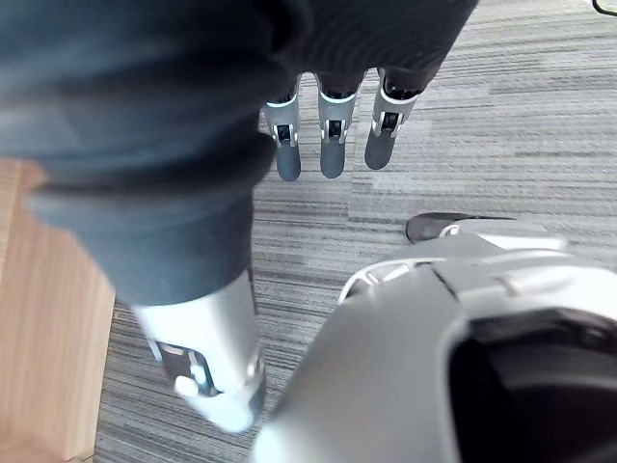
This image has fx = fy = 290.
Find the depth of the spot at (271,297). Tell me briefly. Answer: From where the picture was taken, the spot at (271,297) is about 25.9 in away.
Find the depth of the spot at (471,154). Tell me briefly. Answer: From where the picture was taken, the spot at (471,154) is about 22.0 in away.
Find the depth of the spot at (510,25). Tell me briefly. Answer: From where the picture was taken, the spot at (510,25) is about 22.0 in away.
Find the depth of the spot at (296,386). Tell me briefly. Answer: From where the picture was taken, the spot at (296,386) is about 3.1 in away.
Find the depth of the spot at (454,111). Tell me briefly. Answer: From where the picture was taken, the spot at (454,111) is about 22.7 in away.
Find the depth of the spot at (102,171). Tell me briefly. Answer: From where the picture was taken, the spot at (102,171) is about 1.8 in away.
